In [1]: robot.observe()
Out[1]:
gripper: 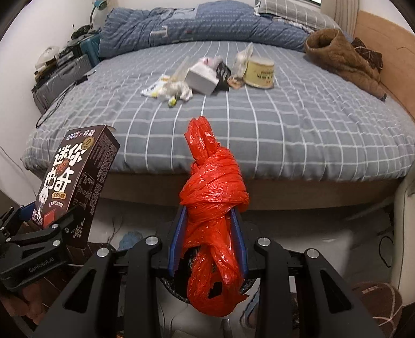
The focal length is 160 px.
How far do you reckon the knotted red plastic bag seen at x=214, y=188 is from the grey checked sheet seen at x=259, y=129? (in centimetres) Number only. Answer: 19.1
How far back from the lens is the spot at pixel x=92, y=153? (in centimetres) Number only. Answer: 15.2
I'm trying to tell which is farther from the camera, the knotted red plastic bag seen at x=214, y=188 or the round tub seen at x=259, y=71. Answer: round tub
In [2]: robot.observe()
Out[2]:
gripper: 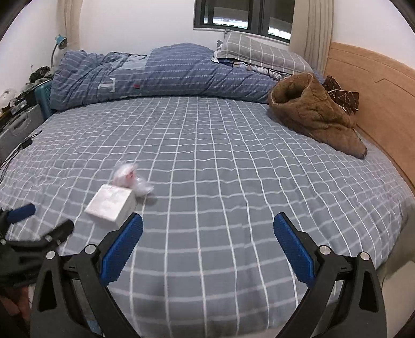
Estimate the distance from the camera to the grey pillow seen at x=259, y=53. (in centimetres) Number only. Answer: 74.8
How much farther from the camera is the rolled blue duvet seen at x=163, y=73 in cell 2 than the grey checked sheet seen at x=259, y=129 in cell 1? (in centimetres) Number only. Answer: 45.6
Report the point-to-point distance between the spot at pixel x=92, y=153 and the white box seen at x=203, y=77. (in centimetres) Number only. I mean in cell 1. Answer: 27.0
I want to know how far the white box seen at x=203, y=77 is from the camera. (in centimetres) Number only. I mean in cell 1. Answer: 31.5
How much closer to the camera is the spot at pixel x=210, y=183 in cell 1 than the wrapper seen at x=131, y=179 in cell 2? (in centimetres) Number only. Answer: 15.3
